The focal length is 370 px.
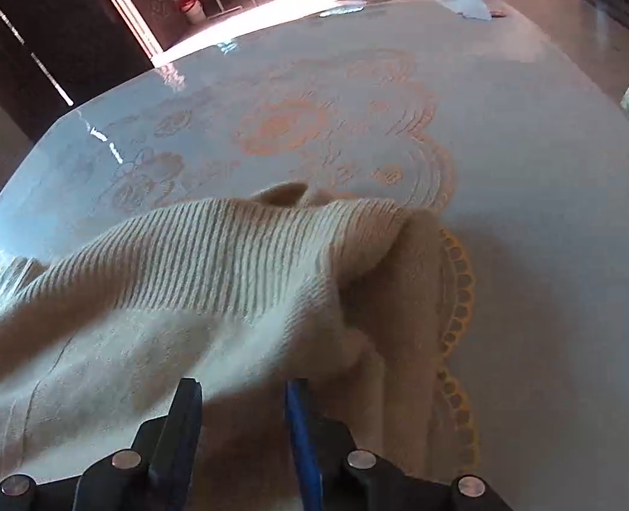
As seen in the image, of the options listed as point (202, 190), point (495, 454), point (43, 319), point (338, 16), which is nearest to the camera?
point (495, 454)

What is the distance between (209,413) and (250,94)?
1.123 ft

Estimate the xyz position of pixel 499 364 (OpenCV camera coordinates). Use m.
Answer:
(0.084, 0.044, 0.145)

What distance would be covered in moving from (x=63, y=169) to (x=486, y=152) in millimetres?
515

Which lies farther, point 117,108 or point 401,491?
point 117,108

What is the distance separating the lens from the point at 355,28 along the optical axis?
434mm

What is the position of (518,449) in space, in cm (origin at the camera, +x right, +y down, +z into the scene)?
(8.8, 7.4, 12.0)

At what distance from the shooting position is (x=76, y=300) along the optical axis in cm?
16.9

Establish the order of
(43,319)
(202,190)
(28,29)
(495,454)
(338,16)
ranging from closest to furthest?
1. (495,454)
2. (43,319)
3. (202,190)
4. (338,16)
5. (28,29)

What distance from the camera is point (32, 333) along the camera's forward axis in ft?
0.545

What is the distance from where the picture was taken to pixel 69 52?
7.046 feet

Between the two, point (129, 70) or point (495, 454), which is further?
point (129, 70)

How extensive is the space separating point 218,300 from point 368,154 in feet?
0.510

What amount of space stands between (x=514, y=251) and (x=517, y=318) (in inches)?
1.54

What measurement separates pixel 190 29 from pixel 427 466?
192.67 inches

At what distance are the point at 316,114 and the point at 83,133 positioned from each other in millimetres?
432

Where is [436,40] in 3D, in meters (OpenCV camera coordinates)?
(0.150, -0.242, 0.356)

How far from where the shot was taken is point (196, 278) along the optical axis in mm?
161

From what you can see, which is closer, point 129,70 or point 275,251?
point 275,251

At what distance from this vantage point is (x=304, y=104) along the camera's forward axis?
32.2 cm

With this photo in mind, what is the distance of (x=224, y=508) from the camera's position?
115 mm

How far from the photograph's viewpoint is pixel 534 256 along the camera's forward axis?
0.172 meters

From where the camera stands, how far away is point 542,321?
0.150 meters
